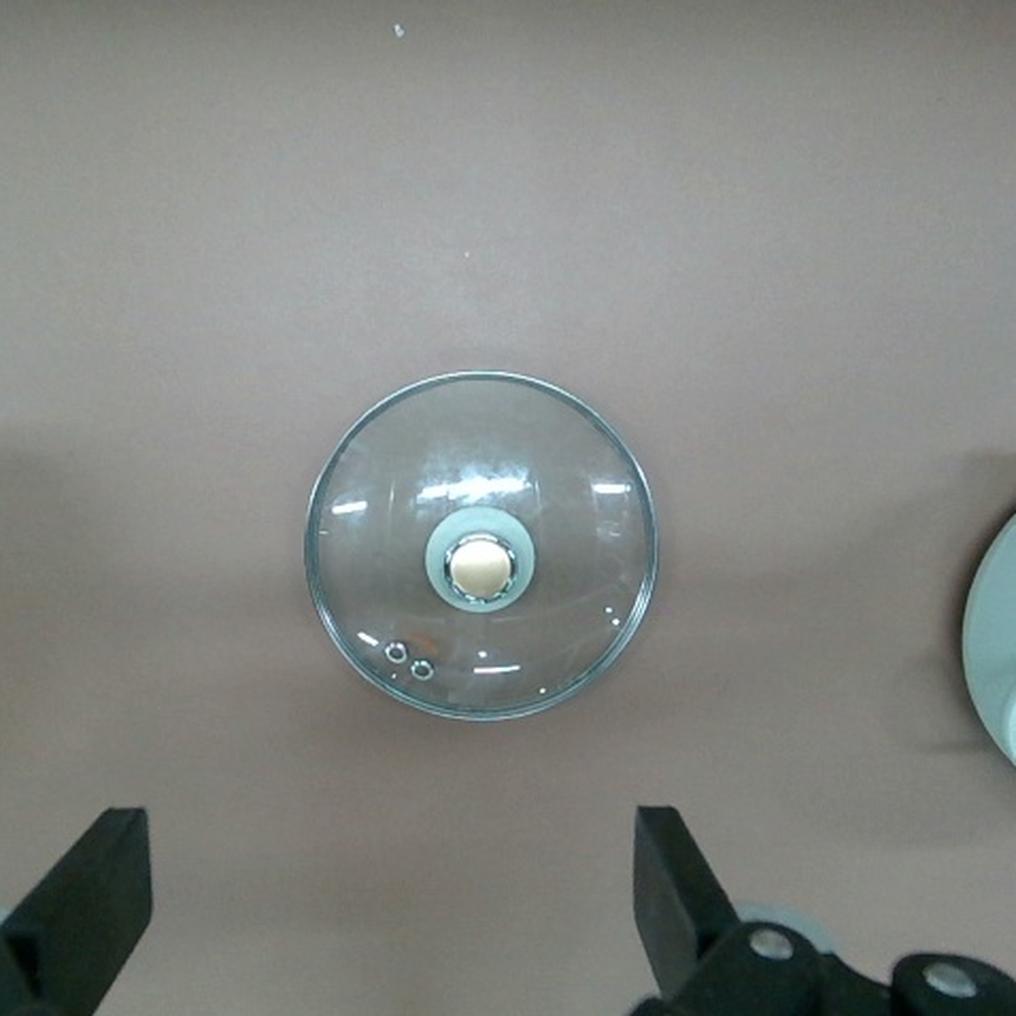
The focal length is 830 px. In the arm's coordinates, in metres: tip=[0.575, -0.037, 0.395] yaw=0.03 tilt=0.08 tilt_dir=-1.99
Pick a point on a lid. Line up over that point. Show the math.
Lid: pixel (479, 547)
Spot straight below the gripper: (451, 515)
Gap right in the picture ≈ 0.018 m
Gap up in the picture ≈ -0.020 m
Picture right, in the arm's axes = (cos(yaw), sin(yaw)) = (cos(0.03), sin(0.03)) = (1.000, 0.030)
Picture up, in the arm's axes = (-sin(yaw), cos(yaw)) = (-0.030, 1.000)
Move = gap right × picture right + gap up × picture up = 0.018 × (1.000, 0.030) + (-0.020) × (-0.030, 1.000) = (0.019, -0.019) m
Target = tip + move = (0.575, -0.037) + (0.019, -0.019) = (0.594, -0.056) m
Distance to move = √(0.019² + (-0.019)²) = 0.027 m
Lined up already (within 0.02 m)? 0.027 ≥ 0.02, so no
